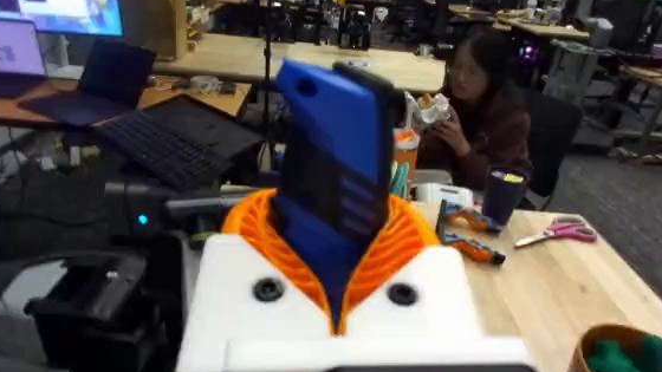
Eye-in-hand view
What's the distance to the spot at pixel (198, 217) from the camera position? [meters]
~0.25 metres
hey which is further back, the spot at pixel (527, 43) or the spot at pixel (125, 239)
The spot at pixel (527, 43)
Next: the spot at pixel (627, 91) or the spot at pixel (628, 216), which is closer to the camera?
The spot at pixel (628, 216)
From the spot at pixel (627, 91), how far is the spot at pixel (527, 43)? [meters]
~1.04 metres
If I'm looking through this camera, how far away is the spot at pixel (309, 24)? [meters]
~4.59 metres
